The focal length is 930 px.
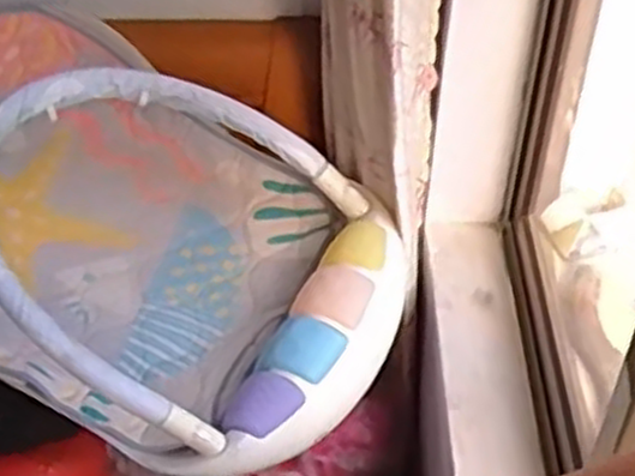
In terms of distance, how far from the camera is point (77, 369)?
1.098 metres

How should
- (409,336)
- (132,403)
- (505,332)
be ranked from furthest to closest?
(409,336), (505,332), (132,403)

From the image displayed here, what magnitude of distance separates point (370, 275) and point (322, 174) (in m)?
0.173

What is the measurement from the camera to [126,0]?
1.556 meters

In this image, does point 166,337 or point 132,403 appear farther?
point 166,337

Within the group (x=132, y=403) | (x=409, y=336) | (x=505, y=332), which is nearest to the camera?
(x=132, y=403)

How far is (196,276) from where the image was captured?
141.4cm

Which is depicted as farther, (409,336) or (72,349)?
(409,336)

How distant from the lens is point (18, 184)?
1.393 meters

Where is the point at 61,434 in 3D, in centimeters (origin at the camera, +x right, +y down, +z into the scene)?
(-38.0, 29.2, 137.4)

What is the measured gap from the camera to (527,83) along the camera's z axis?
49.25 inches

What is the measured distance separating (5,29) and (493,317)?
0.848 metres

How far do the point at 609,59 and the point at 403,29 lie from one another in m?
0.285

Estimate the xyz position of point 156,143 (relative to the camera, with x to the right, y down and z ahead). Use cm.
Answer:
(-25.2, -14.8, 145.5)

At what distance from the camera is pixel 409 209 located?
4.266 ft

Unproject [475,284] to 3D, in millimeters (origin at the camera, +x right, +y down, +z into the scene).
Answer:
(221, 65, 1312)

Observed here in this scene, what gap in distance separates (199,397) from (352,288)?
28.2cm

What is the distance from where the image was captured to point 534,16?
1.195 metres

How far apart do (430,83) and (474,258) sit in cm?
25.3

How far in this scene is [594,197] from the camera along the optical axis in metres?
1.349

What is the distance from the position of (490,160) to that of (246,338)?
437mm

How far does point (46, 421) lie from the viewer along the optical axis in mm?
1354

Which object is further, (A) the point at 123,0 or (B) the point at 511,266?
(A) the point at 123,0
